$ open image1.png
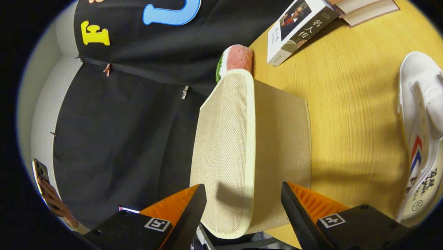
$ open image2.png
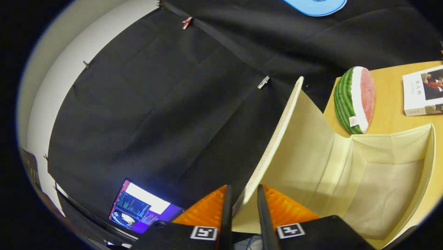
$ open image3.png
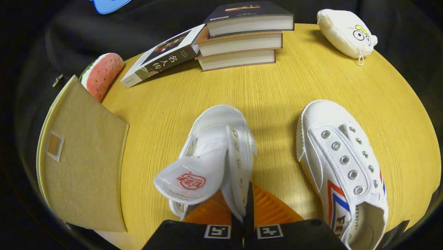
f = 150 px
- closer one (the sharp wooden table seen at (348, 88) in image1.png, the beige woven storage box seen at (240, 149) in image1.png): beige woven storage box
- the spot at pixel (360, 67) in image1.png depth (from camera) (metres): 0.163
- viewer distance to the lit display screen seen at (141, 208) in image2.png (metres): 0.659
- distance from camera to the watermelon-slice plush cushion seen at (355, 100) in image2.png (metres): 0.330
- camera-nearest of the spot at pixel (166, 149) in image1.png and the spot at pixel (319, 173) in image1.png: spot at pixel (319, 173) in image1.png
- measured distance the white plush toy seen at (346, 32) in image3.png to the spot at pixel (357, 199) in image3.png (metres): 0.372
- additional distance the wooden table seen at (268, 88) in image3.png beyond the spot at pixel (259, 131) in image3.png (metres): 0.040
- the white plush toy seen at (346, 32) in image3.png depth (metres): 0.194
